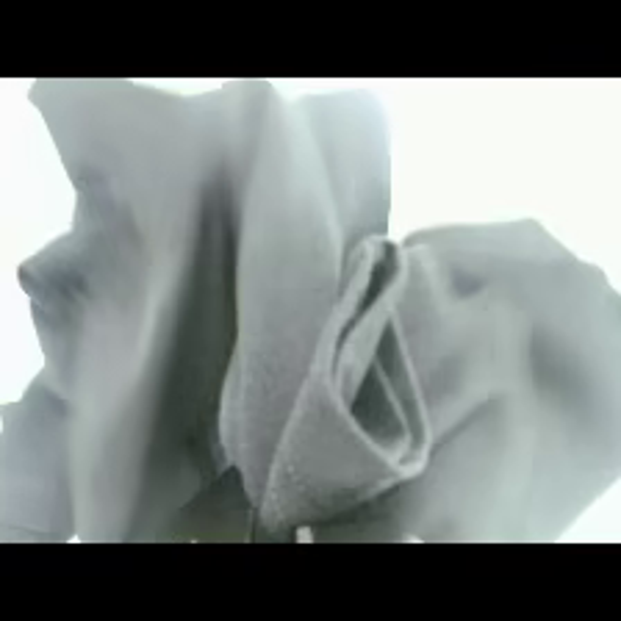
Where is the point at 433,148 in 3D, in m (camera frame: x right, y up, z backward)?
(0.076, 0.092, -0.296)

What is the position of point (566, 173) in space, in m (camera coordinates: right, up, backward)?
(0.134, 0.078, -0.288)

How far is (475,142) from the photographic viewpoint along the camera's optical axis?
11.59 inches

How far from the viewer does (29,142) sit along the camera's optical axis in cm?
31.7

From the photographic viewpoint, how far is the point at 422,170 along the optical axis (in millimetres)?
295

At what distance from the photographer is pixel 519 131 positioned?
293mm

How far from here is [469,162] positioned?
29.3cm

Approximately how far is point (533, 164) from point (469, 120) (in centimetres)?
3.6

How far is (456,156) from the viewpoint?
295mm

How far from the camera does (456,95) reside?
0.978ft

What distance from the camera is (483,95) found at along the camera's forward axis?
0.973 feet

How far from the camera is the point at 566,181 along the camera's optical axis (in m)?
0.287

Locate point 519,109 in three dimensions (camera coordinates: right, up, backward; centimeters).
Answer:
(11.5, 10.9, -29.4)
